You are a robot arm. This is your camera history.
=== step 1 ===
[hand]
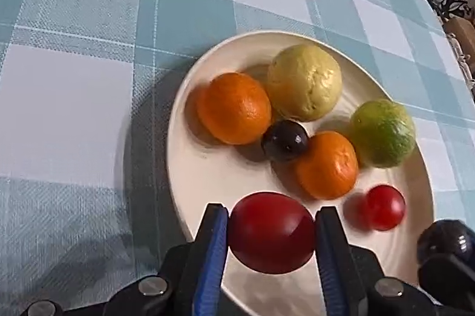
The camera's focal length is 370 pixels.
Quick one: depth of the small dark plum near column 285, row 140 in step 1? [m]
About 0.218 meters.
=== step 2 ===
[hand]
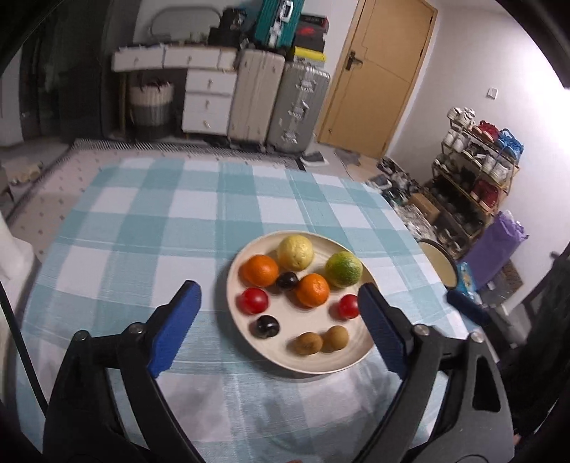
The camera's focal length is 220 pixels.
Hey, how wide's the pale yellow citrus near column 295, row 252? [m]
Around 0.052 meters, I'd say.
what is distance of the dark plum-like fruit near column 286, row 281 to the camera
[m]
Roughly 0.267 meters.
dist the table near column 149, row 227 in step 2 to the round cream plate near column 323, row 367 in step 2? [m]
0.314 meters
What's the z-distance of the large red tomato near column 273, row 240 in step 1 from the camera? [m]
The camera is 0.121 meters from the large red tomato near column 273, row 240 in step 1.
